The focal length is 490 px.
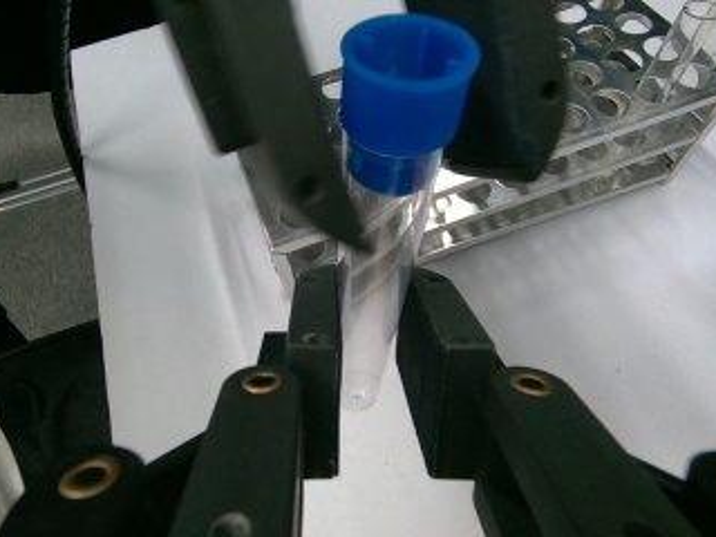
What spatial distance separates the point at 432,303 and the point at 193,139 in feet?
1.032

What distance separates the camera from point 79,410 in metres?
0.358

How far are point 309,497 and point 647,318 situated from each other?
198 mm

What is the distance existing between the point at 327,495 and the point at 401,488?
3.5cm

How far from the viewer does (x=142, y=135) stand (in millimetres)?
356

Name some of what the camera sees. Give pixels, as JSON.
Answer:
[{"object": "blue cap", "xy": [408, 83]}]

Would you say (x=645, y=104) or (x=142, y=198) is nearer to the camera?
(x=645, y=104)

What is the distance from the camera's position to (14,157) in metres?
1.321

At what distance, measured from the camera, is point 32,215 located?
1.207 meters

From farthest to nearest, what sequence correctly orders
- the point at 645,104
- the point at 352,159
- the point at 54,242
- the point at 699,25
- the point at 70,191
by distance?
the point at 70,191 > the point at 54,242 > the point at 645,104 > the point at 699,25 > the point at 352,159

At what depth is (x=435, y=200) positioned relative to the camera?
0.772 feet

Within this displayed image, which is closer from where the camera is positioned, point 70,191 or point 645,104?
point 645,104

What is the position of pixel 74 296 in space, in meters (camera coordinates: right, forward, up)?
(-0.663, 1.083, -0.066)

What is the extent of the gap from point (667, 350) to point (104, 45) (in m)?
0.477

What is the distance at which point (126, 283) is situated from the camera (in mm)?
292

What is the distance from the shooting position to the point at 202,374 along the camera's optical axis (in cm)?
26.1

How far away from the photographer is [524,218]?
0.286 m

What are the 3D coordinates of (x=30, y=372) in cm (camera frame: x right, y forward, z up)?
(-28.0, 39.1, -8.9)
